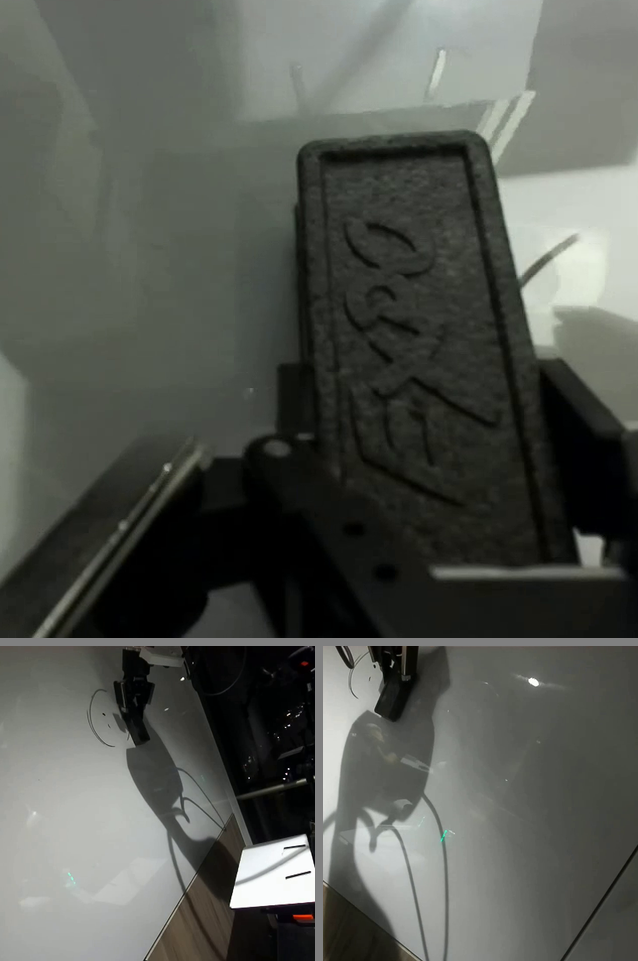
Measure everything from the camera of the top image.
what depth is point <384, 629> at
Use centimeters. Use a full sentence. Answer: Point <384, 629> appears at a camera distance of 7.5 cm.
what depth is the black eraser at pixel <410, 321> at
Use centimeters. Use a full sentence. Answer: The black eraser at pixel <410, 321> appears at a camera distance of 16.4 cm.
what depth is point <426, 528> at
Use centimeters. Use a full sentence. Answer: Point <426, 528> appears at a camera distance of 14.0 cm.
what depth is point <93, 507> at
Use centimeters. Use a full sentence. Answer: Point <93, 507> appears at a camera distance of 10.3 cm.
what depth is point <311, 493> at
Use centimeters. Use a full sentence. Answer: Point <311, 493> appears at a camera distance of 10.4 cm.
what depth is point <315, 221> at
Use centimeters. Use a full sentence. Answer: Point <315, 221> appears at a camera distance of 17.7 cm.
